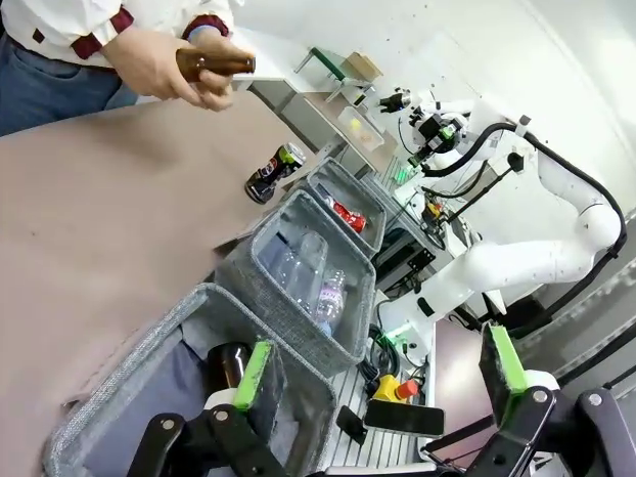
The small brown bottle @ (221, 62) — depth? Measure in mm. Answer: 464
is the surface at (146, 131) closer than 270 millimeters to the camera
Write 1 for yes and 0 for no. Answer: 0
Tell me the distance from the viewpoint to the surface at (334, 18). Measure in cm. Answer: 284.1
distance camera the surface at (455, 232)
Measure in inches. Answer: 89.0
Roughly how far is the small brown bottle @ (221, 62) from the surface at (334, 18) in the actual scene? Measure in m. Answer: 2.917
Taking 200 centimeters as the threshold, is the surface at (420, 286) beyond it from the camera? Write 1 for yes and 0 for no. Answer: 0
